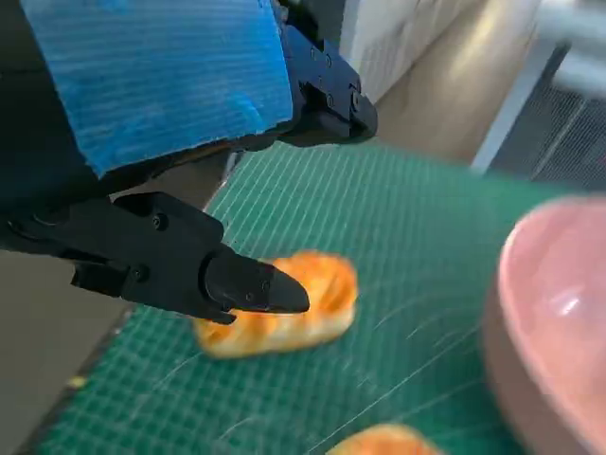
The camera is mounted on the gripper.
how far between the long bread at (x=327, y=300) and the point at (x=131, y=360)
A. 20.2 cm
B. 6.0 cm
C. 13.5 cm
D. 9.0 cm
C.

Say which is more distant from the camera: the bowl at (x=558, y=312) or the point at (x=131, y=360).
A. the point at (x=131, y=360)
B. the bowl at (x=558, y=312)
B.

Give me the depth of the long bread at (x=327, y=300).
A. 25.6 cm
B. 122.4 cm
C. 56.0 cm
A.

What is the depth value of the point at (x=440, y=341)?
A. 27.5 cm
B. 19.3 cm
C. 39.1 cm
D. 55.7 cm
A.

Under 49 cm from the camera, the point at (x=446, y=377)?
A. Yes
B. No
A.

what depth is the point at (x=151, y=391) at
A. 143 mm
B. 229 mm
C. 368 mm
B.

